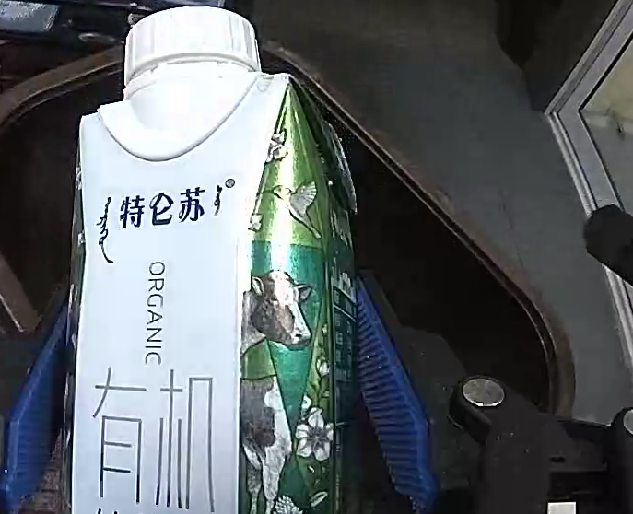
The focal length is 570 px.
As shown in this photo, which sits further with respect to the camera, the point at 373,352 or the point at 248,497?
the point at 373,352

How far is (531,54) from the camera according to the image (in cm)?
166.9

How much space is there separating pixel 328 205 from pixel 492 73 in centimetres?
169.3

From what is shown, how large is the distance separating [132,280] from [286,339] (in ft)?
0.09

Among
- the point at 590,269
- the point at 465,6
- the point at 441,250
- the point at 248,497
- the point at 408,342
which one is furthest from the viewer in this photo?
the point at 465,6

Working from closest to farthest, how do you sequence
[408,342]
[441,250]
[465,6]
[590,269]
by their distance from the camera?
[408,342]
[441,250]
[590,269]
[465,6]

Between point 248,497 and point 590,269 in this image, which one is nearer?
point 248,497

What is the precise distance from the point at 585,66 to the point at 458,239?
133.2cm

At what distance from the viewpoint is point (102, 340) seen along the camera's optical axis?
0.09 metres

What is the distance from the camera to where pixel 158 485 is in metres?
0.08

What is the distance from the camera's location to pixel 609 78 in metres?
1.34

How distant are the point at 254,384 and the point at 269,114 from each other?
4.7cm

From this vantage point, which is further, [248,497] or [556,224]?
[556,224]

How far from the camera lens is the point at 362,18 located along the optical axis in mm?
1581

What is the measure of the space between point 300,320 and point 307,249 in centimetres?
1.2

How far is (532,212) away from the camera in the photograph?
4.318ft

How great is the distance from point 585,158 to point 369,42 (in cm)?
69.3

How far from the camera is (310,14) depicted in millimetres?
1515

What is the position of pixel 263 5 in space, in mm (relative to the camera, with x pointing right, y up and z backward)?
(-139, 704, -1475)

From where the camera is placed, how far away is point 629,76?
4.397 ft

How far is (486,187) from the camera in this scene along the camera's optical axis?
132.3 centimetres

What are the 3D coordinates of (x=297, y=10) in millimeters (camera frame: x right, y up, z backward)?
(-43, 698, -1509)

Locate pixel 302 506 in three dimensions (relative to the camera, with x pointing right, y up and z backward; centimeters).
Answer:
(-0.1, -3.9, -8.3)
